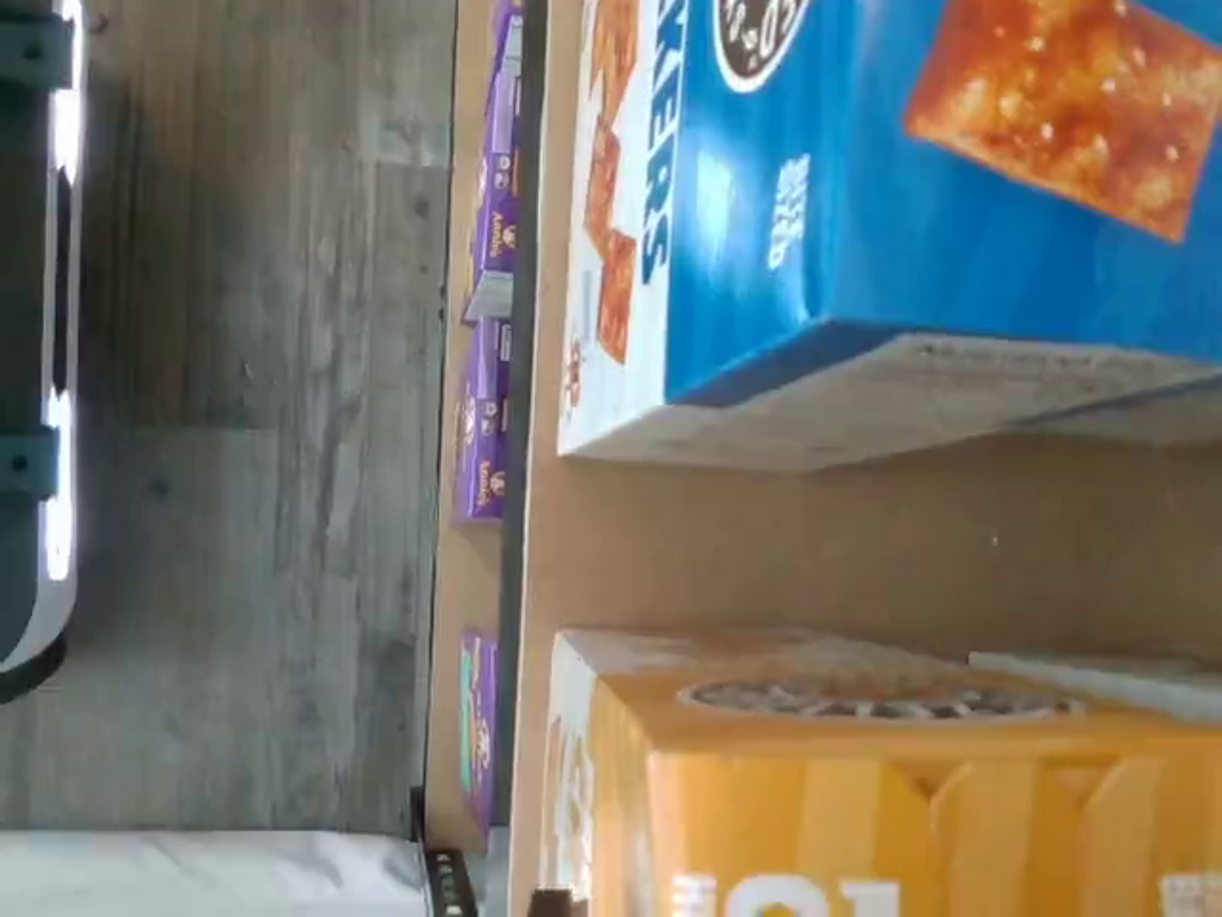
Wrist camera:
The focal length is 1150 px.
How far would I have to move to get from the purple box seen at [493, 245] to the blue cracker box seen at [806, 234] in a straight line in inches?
26.5
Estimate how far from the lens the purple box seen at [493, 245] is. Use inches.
31.0
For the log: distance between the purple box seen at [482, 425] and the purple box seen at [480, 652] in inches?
6.6
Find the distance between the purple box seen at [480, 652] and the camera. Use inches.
32.6
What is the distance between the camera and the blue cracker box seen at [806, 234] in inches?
5.4
